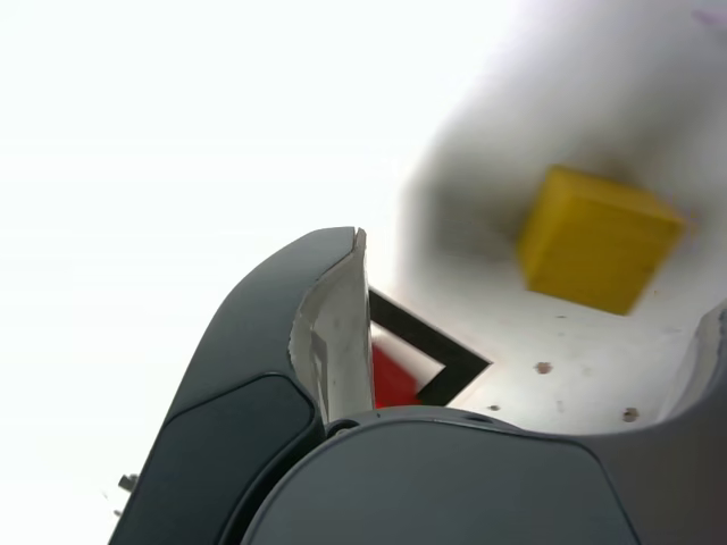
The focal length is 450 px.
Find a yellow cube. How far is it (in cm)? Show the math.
Position in the image: (598, 239)
Opposite edges: (526, 222), (662, 262)
Size in pixels = sqrt((662 - 526)**2 + (262 - 222)**2) = 142 px
Physical size ~ 5.4 cm
Distance = focal length * physical size / size in pixels = 450 * 5.4 / 142 = 17.1 cm
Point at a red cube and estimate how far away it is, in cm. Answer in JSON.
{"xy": [390, 380], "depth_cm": 23.5}
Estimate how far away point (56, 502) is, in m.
0.393
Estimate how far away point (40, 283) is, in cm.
26.9
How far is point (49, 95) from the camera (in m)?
0.210
